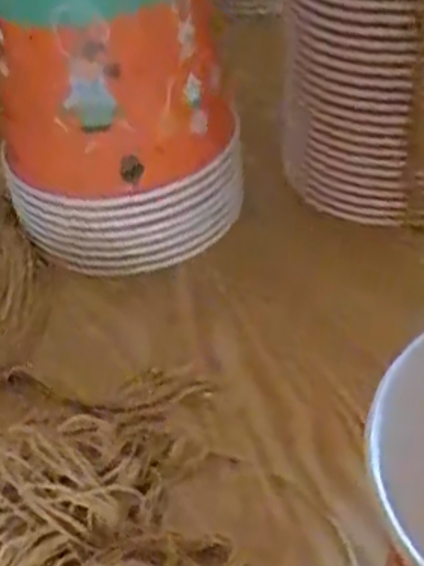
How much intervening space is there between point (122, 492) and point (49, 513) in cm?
3.7

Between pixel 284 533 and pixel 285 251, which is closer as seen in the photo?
pixel 284 533

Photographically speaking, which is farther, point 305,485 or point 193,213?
point 193,213

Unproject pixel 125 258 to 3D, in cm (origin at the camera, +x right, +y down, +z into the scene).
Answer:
(-5.8, -1.6, 58.9)

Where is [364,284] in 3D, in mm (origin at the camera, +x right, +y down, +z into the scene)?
(101, 2, 595)

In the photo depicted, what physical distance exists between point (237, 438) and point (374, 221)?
0.728 feet

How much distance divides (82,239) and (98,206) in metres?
0.03

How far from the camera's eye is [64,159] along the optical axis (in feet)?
1.81

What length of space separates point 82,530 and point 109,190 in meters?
0.23

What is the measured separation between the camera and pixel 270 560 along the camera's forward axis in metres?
0.41

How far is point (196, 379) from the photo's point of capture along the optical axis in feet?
1.64

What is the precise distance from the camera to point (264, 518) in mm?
421

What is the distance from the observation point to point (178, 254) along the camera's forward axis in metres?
0.59

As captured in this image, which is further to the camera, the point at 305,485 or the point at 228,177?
the point at 228,177

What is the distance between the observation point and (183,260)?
588 mm

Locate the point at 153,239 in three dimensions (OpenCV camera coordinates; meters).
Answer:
(-0.039, -0.028, 0.577)

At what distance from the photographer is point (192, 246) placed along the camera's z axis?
588mm

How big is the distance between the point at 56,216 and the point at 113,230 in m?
0.04

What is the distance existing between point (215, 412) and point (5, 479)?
0.12 m

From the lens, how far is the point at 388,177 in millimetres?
590

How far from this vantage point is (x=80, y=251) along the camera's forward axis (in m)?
0.59
